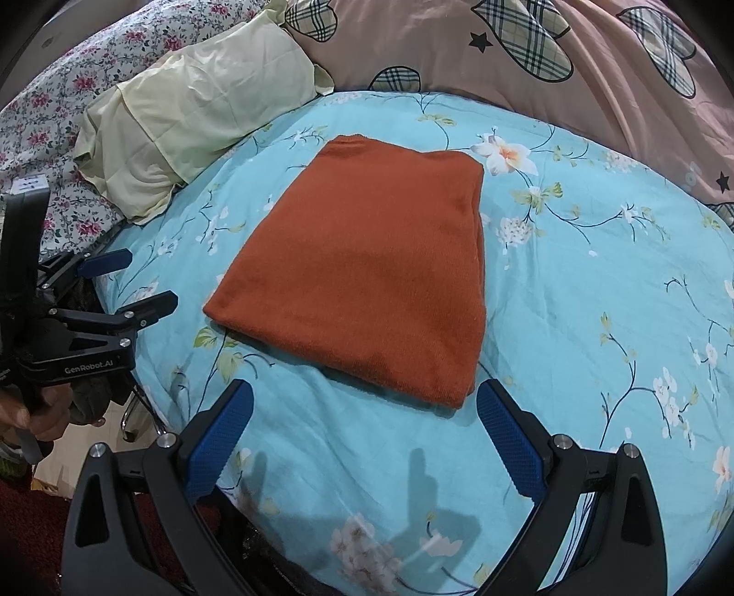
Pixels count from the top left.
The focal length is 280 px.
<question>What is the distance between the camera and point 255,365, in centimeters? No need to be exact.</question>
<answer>22cm.</answer>
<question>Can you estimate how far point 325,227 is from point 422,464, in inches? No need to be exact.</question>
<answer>9in.</answer>
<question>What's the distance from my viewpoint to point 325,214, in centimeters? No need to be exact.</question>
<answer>28cm.</answer>
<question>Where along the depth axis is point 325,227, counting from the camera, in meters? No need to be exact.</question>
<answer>0.27m.</answer>
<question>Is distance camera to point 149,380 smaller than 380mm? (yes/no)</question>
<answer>Yes.</answer>
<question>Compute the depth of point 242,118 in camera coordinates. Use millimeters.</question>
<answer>470mm.</answer>
